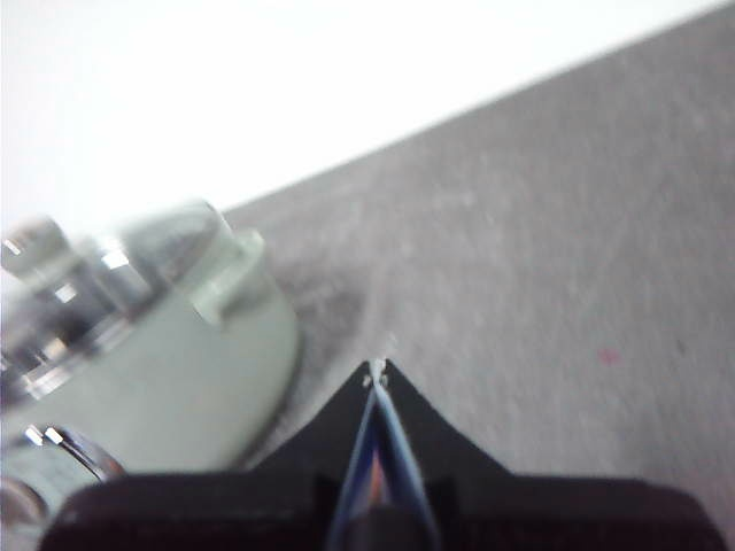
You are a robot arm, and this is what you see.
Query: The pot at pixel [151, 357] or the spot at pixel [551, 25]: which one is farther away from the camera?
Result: the spot at pixel [551, 25]
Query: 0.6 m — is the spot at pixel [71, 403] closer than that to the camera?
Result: yep
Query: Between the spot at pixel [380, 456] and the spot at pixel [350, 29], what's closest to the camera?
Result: the spot at pixel [380, 456]
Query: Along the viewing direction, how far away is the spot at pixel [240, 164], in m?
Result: about 0.880 m
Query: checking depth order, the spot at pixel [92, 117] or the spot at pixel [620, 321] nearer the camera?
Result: the spot at pixel [620, 321]
